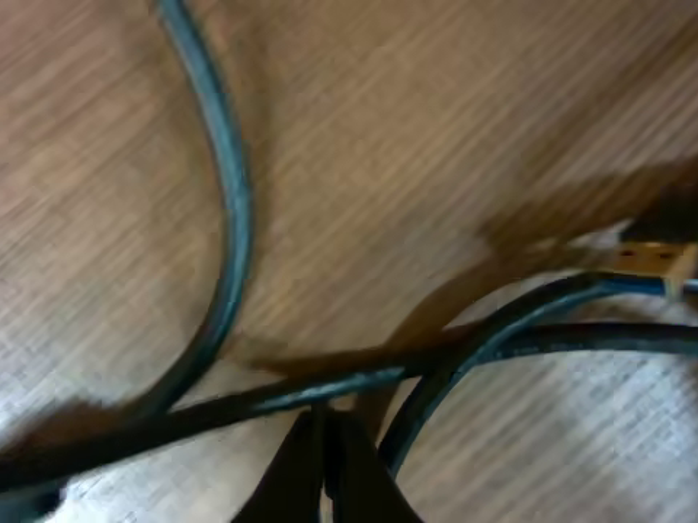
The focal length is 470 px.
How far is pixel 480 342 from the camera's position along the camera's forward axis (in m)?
0.095

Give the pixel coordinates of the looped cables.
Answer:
(230, 191)

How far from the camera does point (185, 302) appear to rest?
0.096m

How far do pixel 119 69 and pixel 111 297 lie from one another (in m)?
0.047

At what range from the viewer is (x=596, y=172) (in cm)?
10.4

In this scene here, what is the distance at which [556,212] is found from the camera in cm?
10.3

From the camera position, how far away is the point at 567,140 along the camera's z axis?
0.103 m

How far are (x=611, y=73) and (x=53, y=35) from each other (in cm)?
11.8

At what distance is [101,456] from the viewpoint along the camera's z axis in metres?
0.089

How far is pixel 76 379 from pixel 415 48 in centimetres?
9.9

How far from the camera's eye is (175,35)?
0.092m

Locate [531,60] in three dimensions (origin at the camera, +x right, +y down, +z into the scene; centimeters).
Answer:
(3.9, -4.3, 10.2)

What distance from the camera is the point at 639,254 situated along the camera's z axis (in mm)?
97

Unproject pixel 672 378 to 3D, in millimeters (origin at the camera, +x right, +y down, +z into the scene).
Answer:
(71, 26, 106)
